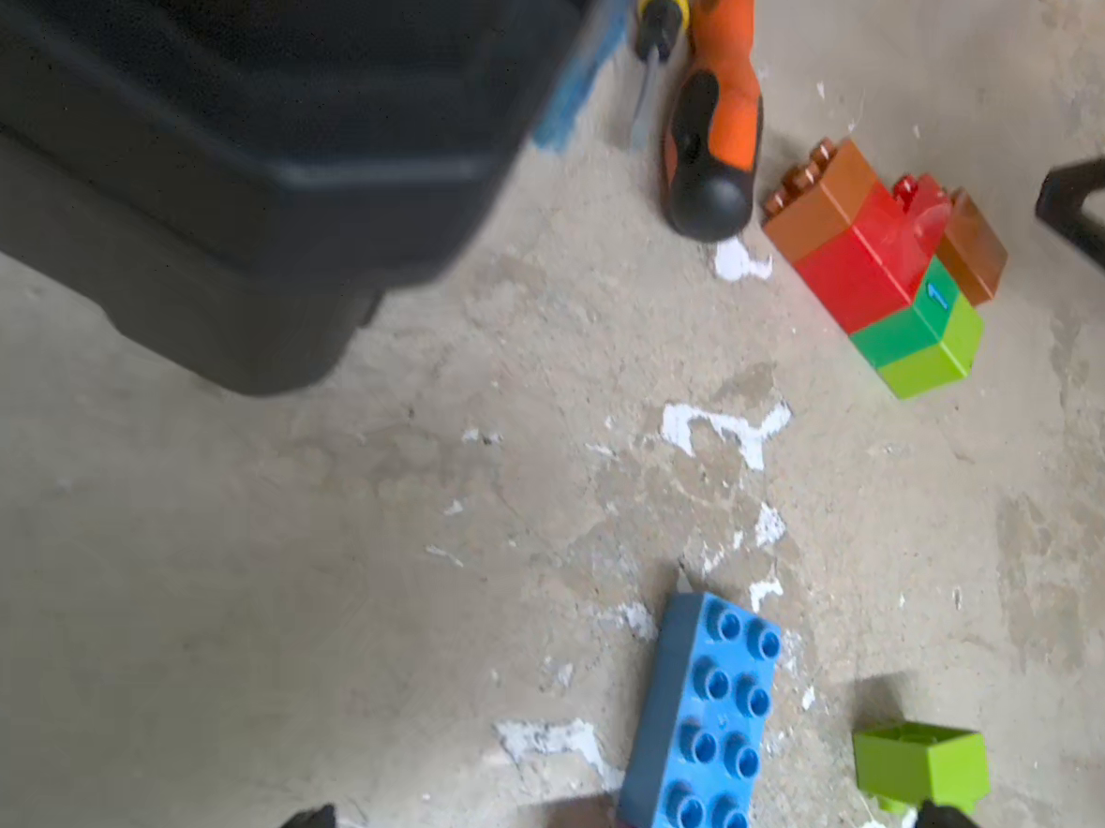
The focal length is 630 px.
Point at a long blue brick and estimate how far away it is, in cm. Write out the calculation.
Position in the image: (704, 722)
Edges: (643, 707), (763, 737)
Size in pixels = √((763 − 643)² + (737 − 707)²) = 124 px
Actual size ≈ 3.7 cm
Depth = focal length × actual size ÷ size in pixels = 630 × 3.7 ÷ 124 = 18.8 cm
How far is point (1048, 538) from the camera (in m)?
0.329
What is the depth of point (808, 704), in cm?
22.5
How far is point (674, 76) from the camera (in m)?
0.242
